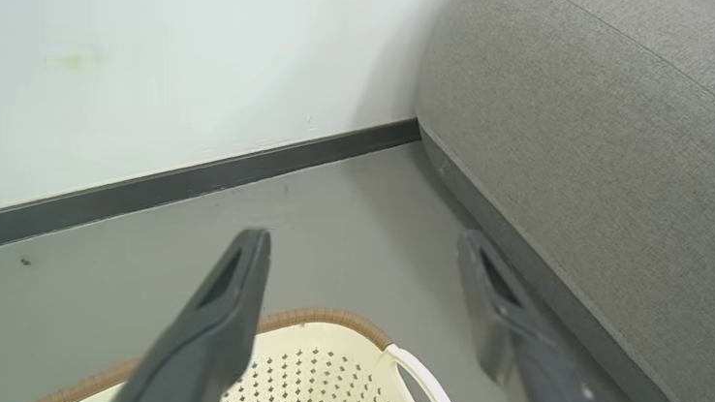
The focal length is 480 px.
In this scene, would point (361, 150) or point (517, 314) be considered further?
point (361, 150)

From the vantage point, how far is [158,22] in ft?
1.471

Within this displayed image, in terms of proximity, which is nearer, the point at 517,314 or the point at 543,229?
the point at 517,314

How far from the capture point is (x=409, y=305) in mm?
552

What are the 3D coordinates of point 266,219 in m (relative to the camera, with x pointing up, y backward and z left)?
(-0.023, -0.598, 0.114)

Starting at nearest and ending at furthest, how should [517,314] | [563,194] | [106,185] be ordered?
[517,314]
[563,194]
[106,185]

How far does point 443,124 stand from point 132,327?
16.24 inches

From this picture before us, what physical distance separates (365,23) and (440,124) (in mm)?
149

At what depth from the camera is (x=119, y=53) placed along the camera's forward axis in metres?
0.450

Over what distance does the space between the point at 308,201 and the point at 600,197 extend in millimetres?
356

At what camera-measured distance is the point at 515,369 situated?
0.278 feet

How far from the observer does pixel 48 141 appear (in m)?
0.473

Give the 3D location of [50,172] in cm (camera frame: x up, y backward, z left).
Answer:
(3.1, -49.8, 32.8)

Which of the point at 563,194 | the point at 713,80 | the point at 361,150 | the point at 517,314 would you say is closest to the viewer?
the point at 517,314

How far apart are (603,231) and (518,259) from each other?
0.127 m

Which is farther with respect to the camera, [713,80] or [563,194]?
[563,194]

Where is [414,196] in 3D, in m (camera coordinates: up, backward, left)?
(0.007, -0.677, -0.084)

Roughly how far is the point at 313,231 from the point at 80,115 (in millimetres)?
287

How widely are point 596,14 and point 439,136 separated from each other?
21.4 centimetres

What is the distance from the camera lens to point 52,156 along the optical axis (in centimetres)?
48.8

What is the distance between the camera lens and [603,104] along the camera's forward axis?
0.399 m

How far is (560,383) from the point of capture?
79 millimetres

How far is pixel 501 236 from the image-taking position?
0.549 m
